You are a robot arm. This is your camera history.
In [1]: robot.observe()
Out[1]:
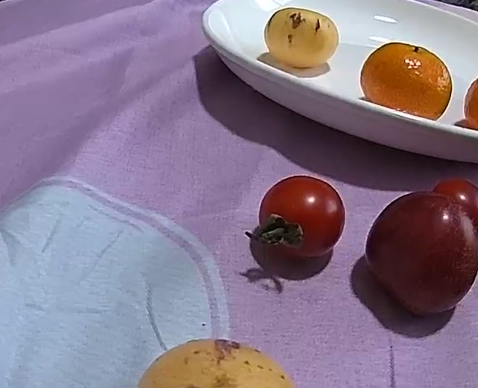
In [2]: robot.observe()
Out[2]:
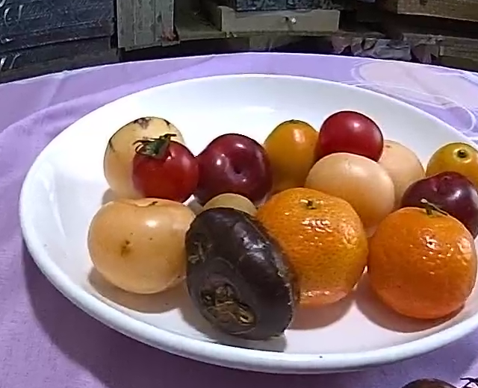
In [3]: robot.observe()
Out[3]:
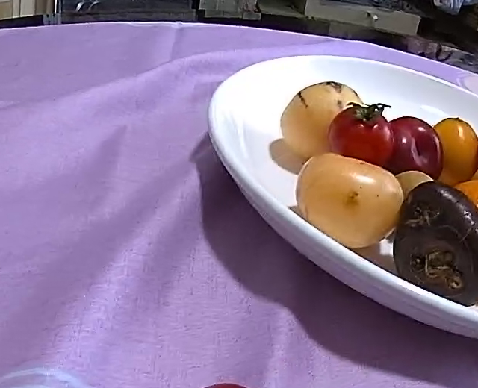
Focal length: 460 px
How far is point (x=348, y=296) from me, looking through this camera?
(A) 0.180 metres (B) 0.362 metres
(A) 0.180 metres
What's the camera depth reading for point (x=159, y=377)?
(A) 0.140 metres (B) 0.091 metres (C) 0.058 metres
(A) 0.140 metres
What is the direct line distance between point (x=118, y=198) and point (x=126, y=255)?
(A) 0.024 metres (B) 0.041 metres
(B) 0.041 metres
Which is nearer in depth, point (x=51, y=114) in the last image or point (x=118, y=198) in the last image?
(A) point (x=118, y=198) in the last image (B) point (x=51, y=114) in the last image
(A) point (x=118, y=198) in the last image
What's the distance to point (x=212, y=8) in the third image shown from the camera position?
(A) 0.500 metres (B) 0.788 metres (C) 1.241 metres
(C) 1.241 metres
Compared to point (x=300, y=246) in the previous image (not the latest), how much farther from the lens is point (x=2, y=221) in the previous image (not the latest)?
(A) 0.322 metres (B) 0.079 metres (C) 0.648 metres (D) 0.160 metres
(B) 0.079 metres
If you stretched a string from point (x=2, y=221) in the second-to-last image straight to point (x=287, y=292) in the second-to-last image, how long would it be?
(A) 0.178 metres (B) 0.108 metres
(A) 0.178 metres
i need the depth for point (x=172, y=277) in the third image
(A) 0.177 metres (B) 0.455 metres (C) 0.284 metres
(A) 0.177 metres
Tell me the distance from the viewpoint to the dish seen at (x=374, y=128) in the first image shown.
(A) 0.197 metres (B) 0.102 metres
(A) 0.197 metres
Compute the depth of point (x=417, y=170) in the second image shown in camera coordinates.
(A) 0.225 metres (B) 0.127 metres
(A) 0.225 metres
